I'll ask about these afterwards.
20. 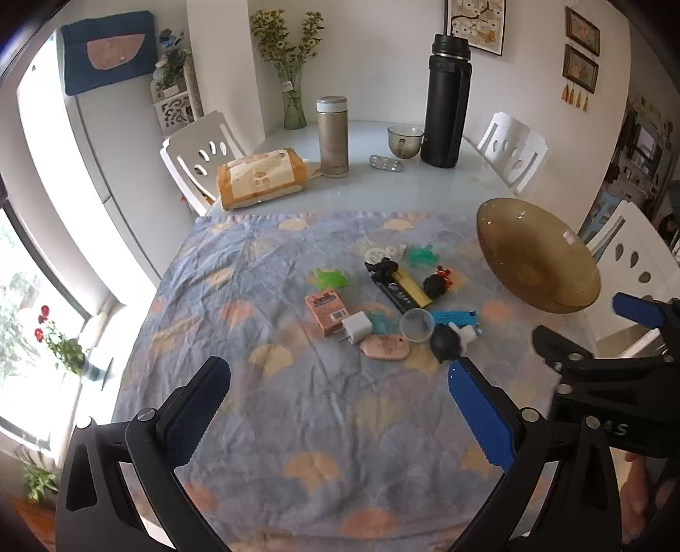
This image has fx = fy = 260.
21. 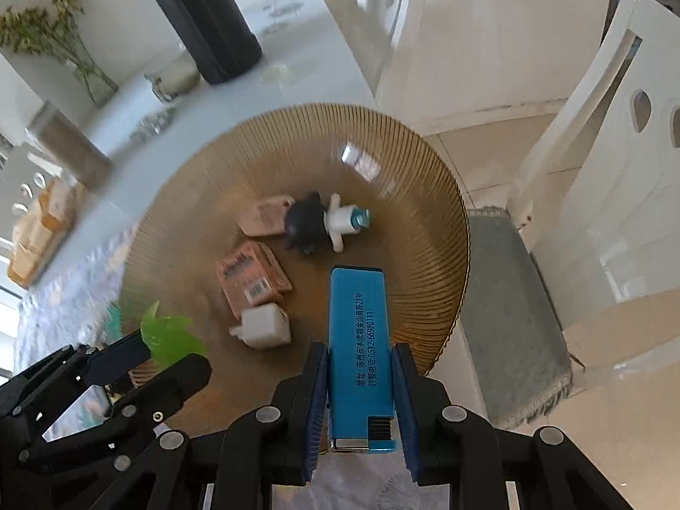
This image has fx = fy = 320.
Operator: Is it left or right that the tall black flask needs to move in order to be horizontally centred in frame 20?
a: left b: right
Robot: a
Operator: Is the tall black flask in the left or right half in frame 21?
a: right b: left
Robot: b
